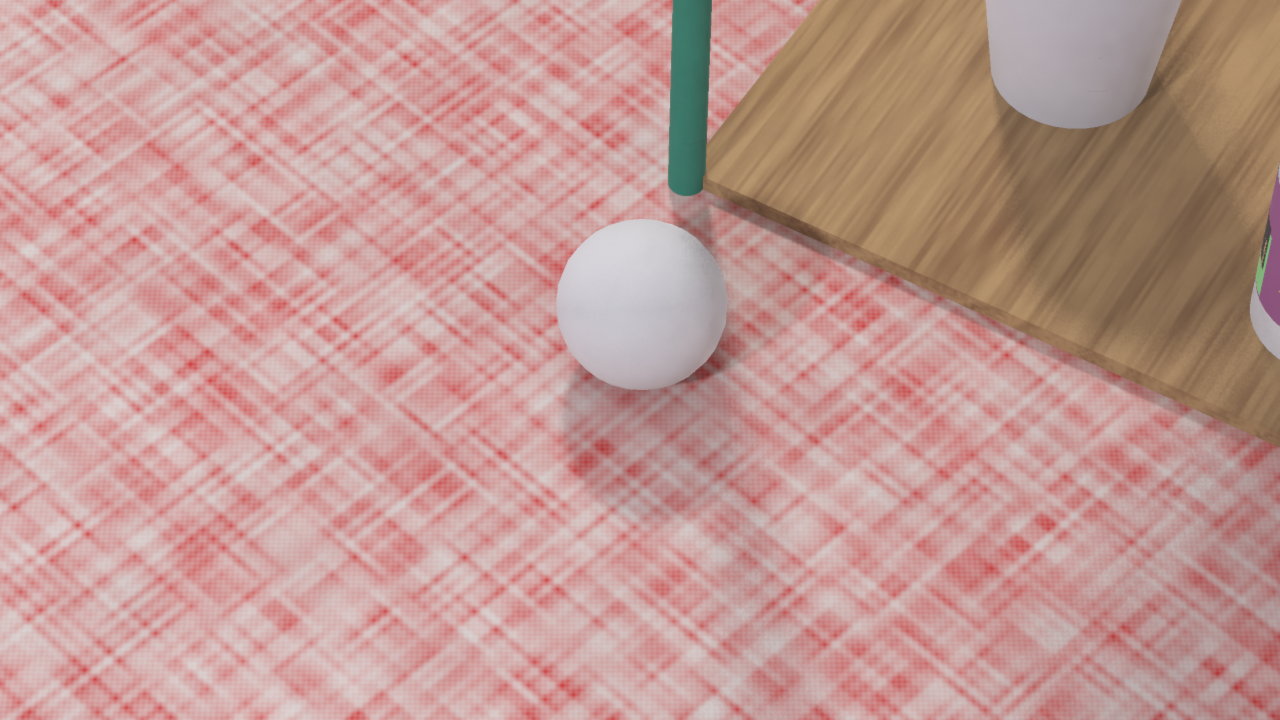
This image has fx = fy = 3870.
The camera sees the spot at (1088,49) at a depth of 1.32m.
The camera sees the ball at (641,304) at a depth of 1.25m.
The camera sees the spot at (3,125) at a depth of 1.37m.
